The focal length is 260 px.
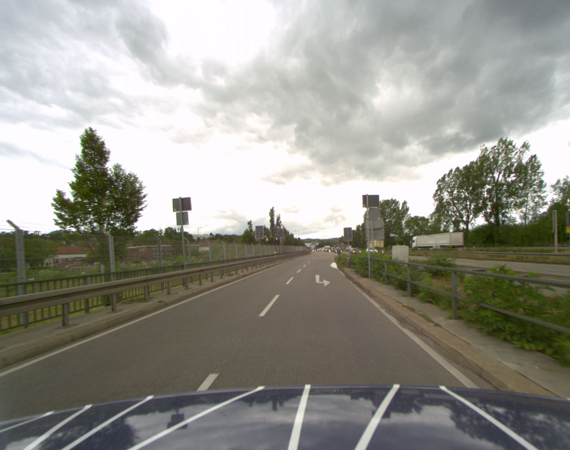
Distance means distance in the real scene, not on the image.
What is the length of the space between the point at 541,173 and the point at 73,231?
215 ft

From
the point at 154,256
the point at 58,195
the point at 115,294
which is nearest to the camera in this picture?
the point at 115,294

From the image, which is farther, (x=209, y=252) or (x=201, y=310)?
(x=209, y=252)

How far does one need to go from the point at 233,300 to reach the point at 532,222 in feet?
231

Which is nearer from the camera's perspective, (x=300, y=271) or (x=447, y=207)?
(x=300, y=271)

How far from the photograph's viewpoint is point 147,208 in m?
10.1

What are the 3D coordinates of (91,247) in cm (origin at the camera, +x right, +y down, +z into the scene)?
(-536, 70, 785)

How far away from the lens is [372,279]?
11.1 m

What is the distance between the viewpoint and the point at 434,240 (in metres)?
51.1

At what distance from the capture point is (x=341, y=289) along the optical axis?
11.0 m

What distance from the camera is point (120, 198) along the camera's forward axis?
9.64m

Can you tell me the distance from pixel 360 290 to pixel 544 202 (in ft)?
185

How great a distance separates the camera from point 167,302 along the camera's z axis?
8.97 metres

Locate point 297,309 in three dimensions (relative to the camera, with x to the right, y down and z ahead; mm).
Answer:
(404, 2461, 7367)

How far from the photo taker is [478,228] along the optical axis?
196 ft

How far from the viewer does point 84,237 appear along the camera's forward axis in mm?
9622

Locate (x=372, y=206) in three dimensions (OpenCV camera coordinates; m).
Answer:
(4.19, -0.86, 12.34)

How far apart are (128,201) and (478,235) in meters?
72.8

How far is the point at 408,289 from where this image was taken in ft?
22.9

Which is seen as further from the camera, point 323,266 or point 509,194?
point 509,194

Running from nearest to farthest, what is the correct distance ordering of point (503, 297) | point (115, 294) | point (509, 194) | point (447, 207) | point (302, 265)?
1. point (503, 297)
2. point (115, 294)
3. point (302, 265)
4. point (509, 194)
5. point (447, 207)

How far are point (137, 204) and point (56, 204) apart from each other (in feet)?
6.73

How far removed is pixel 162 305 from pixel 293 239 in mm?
57015
